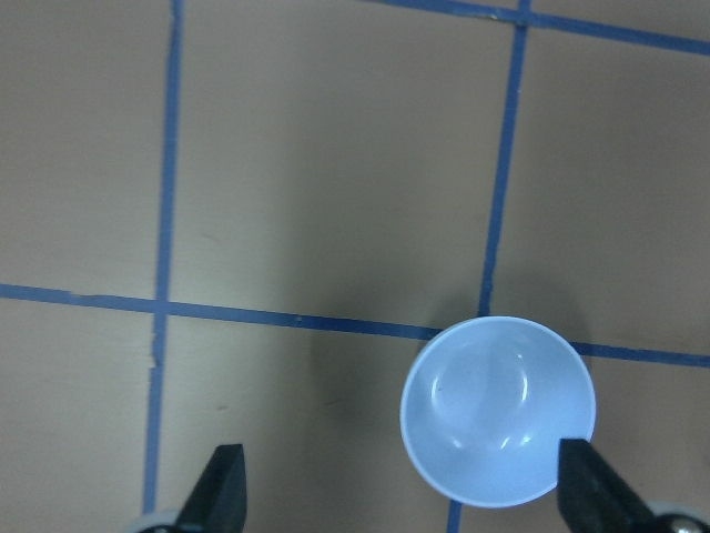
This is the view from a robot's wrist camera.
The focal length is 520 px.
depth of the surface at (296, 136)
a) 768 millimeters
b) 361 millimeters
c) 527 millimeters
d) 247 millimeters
b

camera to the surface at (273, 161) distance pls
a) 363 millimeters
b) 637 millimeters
a

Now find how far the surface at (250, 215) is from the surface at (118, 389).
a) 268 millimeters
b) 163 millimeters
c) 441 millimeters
b

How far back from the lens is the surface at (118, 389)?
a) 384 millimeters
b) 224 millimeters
a

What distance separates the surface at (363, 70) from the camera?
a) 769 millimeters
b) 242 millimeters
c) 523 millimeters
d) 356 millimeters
d

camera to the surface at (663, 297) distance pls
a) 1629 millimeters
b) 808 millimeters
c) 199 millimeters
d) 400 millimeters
d

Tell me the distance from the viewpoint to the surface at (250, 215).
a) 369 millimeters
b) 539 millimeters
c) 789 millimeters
a

